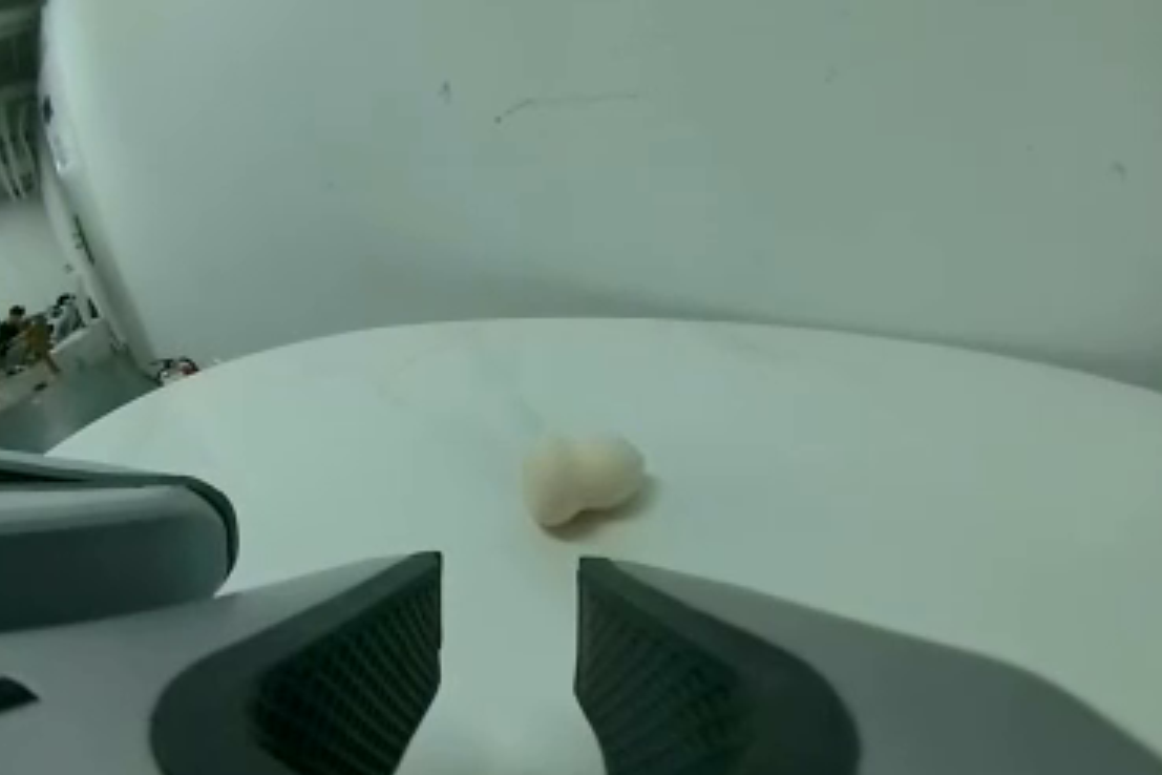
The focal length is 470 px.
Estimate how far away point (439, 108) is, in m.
0.432
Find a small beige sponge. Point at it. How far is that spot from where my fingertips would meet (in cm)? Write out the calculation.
Where the fingertips would meet: pixel (486, 552), depth ~ 10.7 cm
Small beige sponge: pixel (568, 474), depth ~ 19.5 cm
Forward = object depth - fingertip depth = 19.5 - 10.7 = 8.8 cm
Right of the fingertips ~ 2.9 cm
Down from the fingertips ~ 0.8 cm
Straight-line distance = sqrt(forward**2 + right**2 + down**2) = sqrt(8.8**2 + 2.9**2 + 0.8**2) = 9.3 cm
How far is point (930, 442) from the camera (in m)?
0.190
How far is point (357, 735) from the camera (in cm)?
7.3
